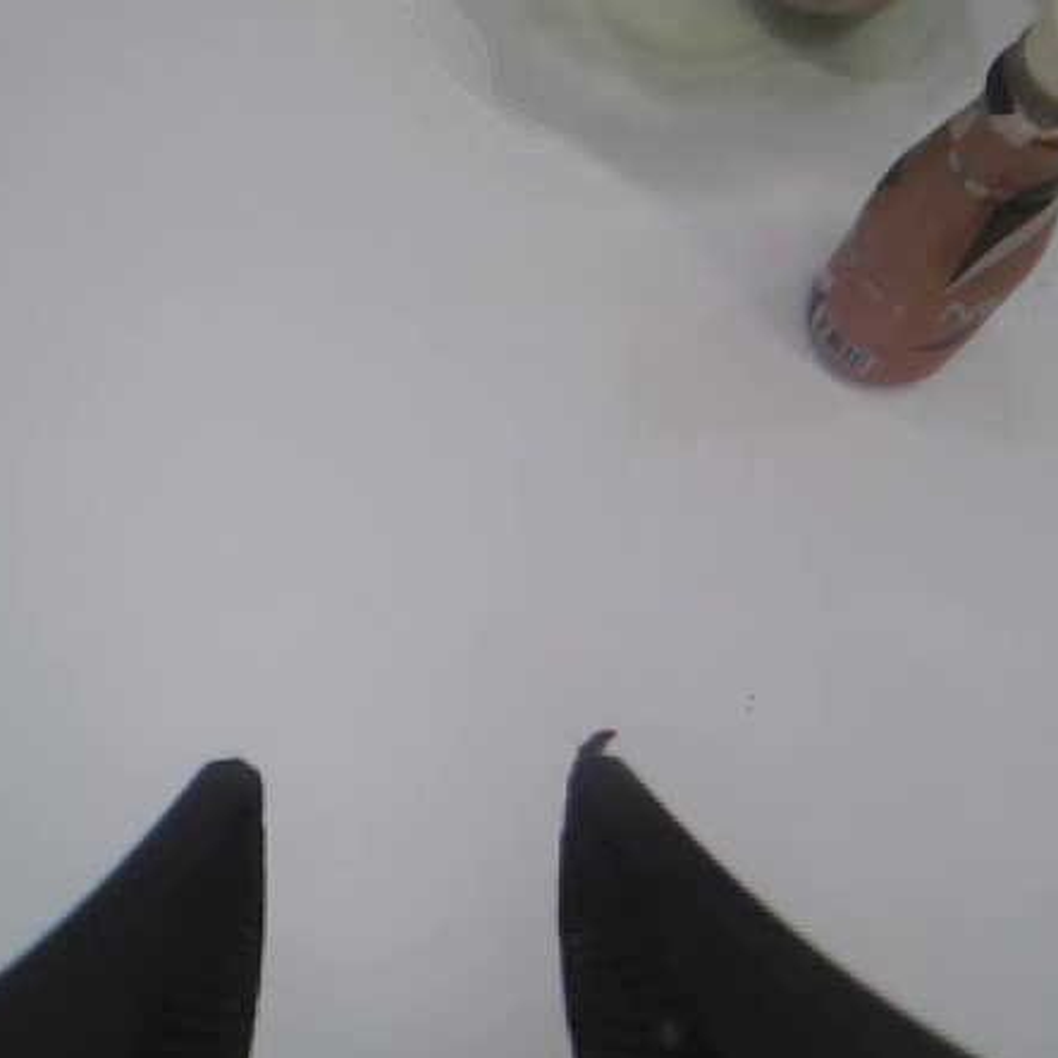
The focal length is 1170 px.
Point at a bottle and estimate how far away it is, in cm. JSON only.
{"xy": [951, 232], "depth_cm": 36.3}
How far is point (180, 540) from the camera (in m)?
0.436
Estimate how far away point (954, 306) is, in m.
0.385
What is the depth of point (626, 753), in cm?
40.9
